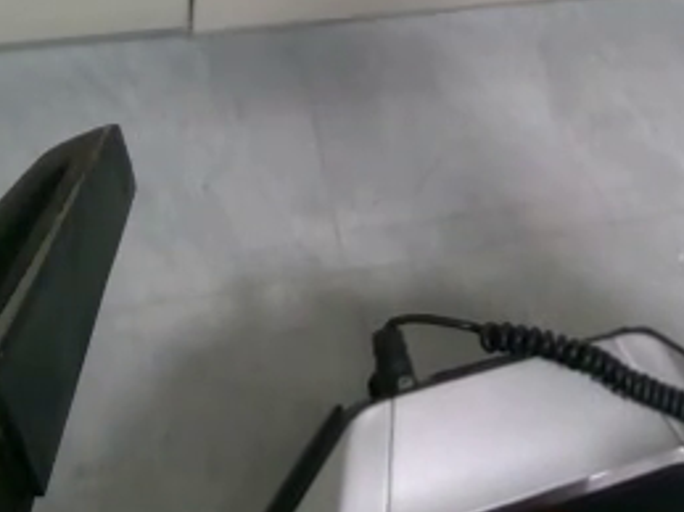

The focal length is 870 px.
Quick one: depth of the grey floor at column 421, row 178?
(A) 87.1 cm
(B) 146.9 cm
(A) 87.1 cm
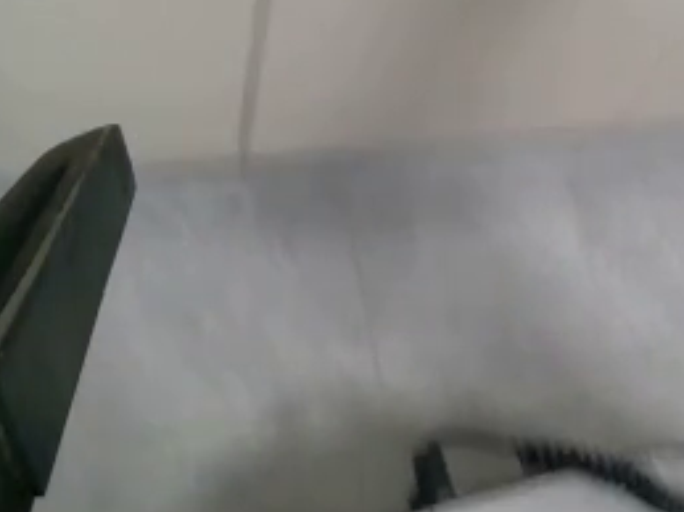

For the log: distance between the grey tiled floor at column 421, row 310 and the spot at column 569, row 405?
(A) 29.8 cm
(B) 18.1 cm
(B) 18.1 cm
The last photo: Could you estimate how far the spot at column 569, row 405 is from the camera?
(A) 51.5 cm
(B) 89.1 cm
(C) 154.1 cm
(B) 89.1 cm
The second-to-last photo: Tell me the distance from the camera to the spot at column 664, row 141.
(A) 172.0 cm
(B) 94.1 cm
(B) 94.1 cm
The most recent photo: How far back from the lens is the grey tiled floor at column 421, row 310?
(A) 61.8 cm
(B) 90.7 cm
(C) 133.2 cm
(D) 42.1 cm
(B) 90.7 cm
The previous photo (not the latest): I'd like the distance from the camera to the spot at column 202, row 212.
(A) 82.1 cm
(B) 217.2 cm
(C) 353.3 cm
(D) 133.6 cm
(A) 82.1 cm
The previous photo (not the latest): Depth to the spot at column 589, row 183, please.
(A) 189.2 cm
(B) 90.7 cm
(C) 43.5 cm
(B) 90.7 cm
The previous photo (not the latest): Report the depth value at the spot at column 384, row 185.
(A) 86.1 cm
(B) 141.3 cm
(A) 86.1 cm
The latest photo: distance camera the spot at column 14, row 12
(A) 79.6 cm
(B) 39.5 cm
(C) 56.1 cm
(C) 56.1 cm
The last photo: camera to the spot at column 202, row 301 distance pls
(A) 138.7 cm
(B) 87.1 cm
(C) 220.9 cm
(B) 87.1 cm
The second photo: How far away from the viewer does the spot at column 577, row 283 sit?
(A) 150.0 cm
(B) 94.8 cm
(B) 94.8 cm
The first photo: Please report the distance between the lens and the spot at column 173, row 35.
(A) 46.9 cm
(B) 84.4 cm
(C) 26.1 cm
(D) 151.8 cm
(B) 84.4 cm
